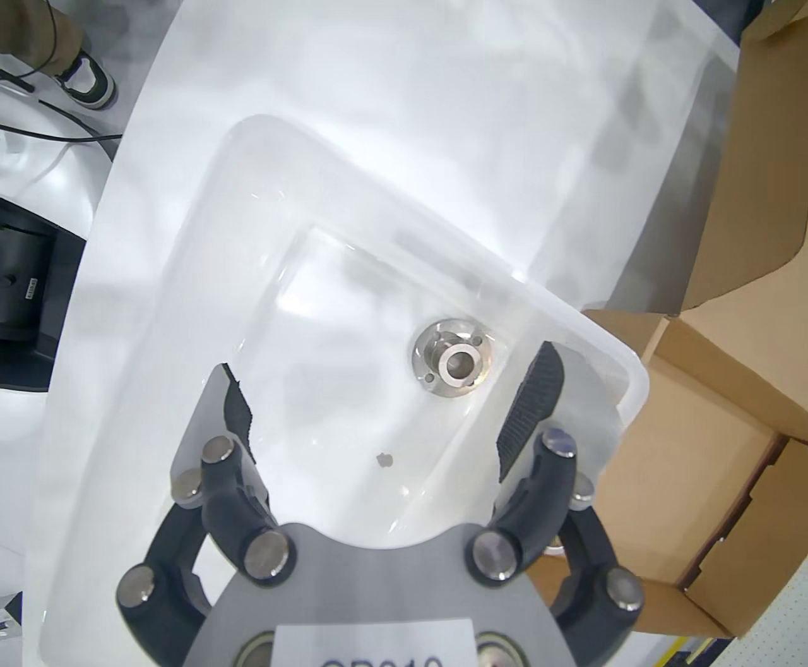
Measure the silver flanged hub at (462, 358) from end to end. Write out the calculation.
Actual span ~ 6.1 cm
Edge pixels: (411, 358), (491, 358)
Span in pixels = 491 - 411 = 80 px
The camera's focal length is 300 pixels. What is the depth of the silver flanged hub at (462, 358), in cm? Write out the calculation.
Depth = focal length * actual span / span in pixels = 300 * 6.1 / 80 = 22.9 cm
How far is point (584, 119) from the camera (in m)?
0.203
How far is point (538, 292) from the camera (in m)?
0.224
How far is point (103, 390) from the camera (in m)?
0.207
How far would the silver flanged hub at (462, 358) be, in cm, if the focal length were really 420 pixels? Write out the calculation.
Depth = focal length * actual span / span in pixels = 420 * 6.1 / 80 = 32.0 cm
